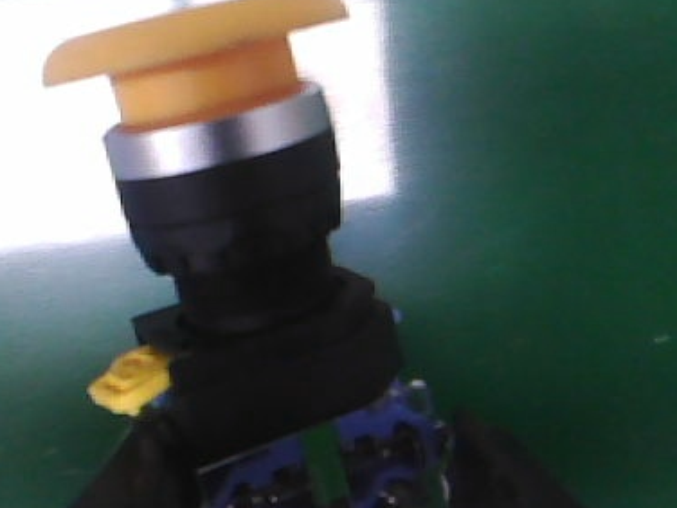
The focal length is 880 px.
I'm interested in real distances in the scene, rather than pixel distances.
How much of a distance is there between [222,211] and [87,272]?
0.10m

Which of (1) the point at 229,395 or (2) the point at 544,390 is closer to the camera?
(1) the point at 229,395

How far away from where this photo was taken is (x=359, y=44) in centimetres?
19.5

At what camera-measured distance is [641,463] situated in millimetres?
209

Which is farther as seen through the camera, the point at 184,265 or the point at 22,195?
the point at 22,195

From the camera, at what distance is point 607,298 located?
0.670 feet

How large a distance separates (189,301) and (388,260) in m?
0.09

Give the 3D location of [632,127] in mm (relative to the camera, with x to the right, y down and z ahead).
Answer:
(66, -28, 201)

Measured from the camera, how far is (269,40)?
10.3 cm

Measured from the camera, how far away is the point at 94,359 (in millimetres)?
198

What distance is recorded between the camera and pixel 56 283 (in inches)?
7.72

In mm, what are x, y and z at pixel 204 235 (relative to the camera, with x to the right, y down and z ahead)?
(-16, -2, 104)

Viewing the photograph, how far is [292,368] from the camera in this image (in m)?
0.11

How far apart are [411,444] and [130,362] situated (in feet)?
0.13

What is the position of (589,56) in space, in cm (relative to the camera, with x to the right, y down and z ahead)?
(5.5, -4.3, 19.9)

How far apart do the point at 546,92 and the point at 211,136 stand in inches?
4.64

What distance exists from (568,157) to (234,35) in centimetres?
12.0

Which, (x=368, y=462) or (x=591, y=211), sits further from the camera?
(x=591, y=211)

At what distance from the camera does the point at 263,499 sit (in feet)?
0.38

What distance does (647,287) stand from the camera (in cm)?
20.5

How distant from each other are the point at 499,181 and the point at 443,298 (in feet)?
0.10
